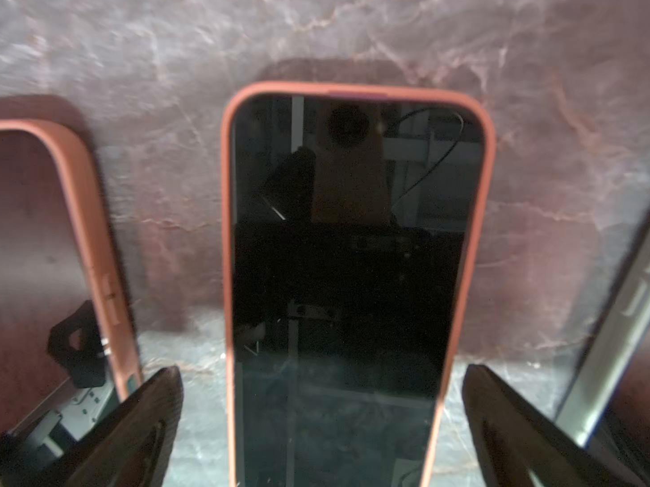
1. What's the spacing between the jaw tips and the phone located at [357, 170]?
2.5 in
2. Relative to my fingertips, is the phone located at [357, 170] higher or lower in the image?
higher
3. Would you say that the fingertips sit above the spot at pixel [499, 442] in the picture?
yes
